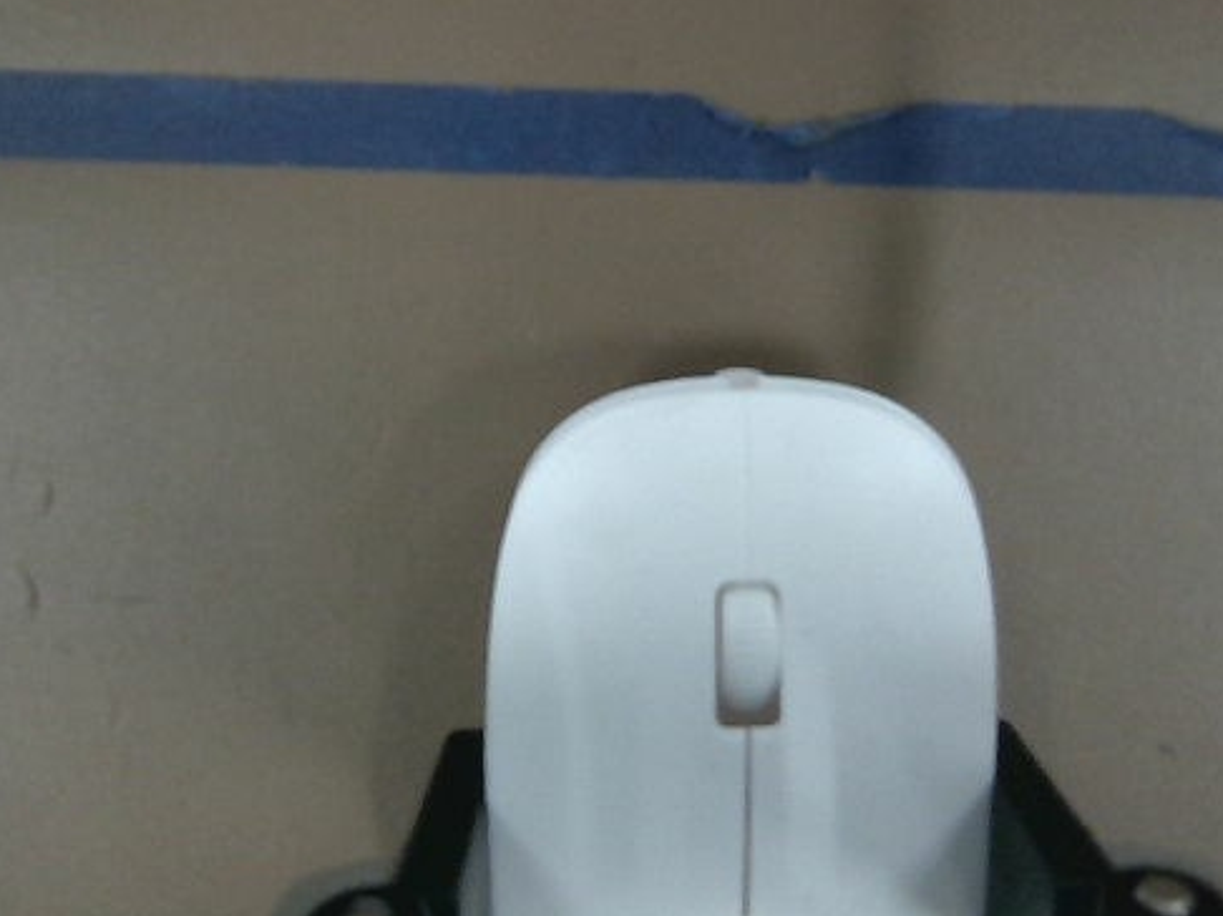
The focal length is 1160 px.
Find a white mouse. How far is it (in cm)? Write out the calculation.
Position in the image: (743, 733)
Edge pixels: (489, 669), (995, 669)
Size in the image = 995 - 489 = 506 px
Physical size ≈ 5.8 cm
Depth = focal length · physical size / size in the image = 1160 · 5.8 / 506 = 13.3 cm
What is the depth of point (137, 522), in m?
0.15
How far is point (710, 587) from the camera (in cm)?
13.2
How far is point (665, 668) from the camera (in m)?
0.13
